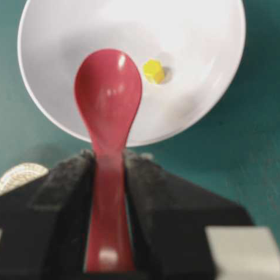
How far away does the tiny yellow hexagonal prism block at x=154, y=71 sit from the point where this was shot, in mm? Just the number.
294

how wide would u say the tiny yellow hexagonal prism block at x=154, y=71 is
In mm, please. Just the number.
17

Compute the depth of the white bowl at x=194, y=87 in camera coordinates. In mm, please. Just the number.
283

